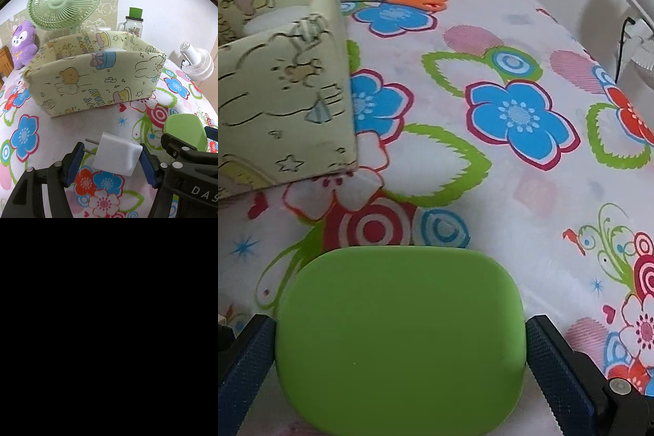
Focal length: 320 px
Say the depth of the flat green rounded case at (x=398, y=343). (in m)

0.100 meters

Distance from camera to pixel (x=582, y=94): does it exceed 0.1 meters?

yes

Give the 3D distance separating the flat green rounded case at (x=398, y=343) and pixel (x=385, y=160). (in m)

0.115 meters

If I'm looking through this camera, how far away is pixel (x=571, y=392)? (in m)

0.074 meters

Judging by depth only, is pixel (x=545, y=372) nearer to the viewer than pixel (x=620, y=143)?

yes

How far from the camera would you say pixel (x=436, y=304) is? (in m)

0.108 meters

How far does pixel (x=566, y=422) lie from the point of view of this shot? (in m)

0.073 meters

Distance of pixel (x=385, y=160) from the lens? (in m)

0.185 meters

